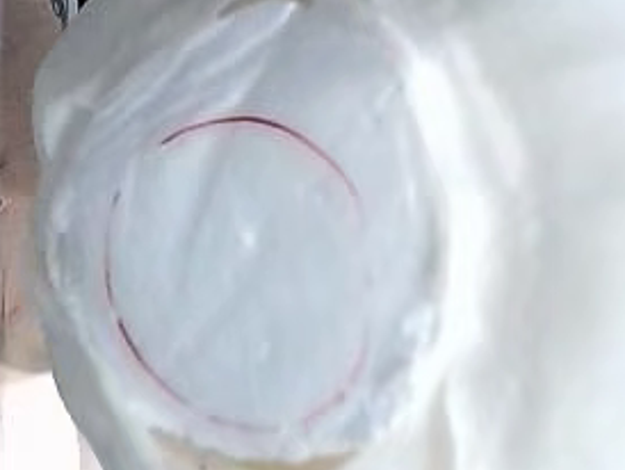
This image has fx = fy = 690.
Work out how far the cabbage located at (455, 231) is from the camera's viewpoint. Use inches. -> Close to 2.4 in.
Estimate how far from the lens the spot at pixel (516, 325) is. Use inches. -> I'd say 2.4 in.
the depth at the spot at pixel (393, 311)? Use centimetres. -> 6.1 cm.
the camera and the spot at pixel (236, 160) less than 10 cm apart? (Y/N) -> Y
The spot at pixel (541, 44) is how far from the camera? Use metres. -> It's 0.058 m away.
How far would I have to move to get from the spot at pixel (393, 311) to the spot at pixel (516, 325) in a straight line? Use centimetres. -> Roughly 1.1 cm in a straight line.
